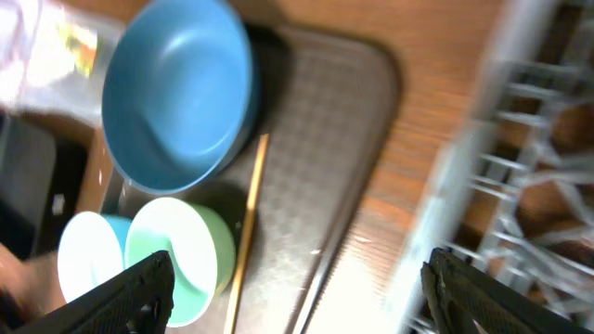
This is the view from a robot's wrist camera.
the wooden stick near (263, 145) forward separation from the jaw tips along the gripper's pointing direction - 0.209 m
side offset from the fingertips to the wooden stick near (263, 145) - 0.032 m to the left
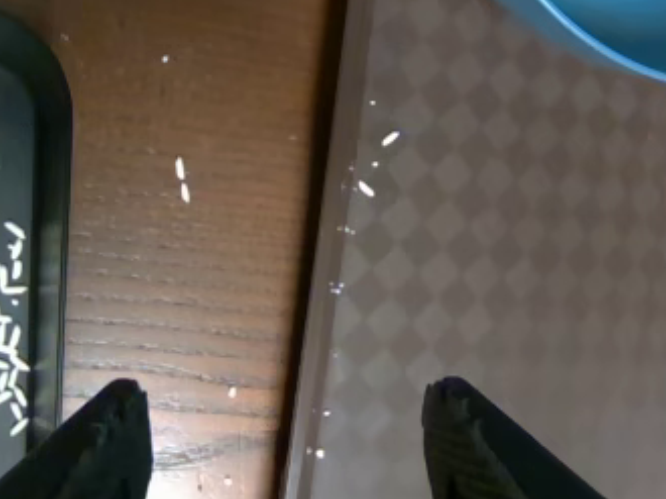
the brown tray near (551, 251) forward separation from the jaw tips along the gripper's pointing direction - 0.139 m
side offset from the fingertips to the brown tray near (551, 251) - 0.103 m to the right
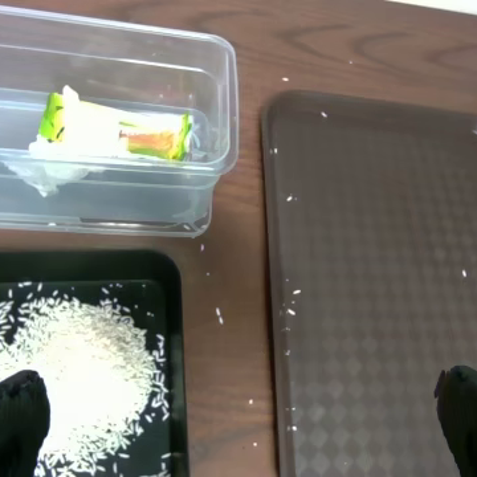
the brown tray near (418, 286) forward separation from the jaw tips along the gripper's pointing direction - 0.269 m
side offset from the fingertips to the brown tray near (418, 286) - 0.166 m to the right
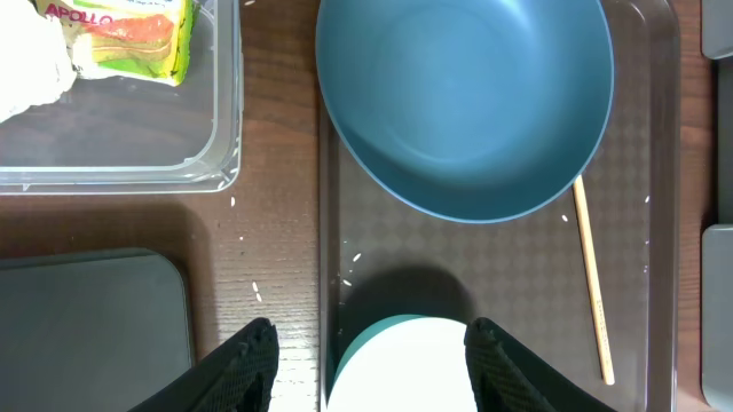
the brown tray near (439, 268) forward separation from the jaw tips along the gripper's pointing direction - 0.157 m
side offset from the fingertips to the brown tray near (439, 268) - 0.053 m to the right
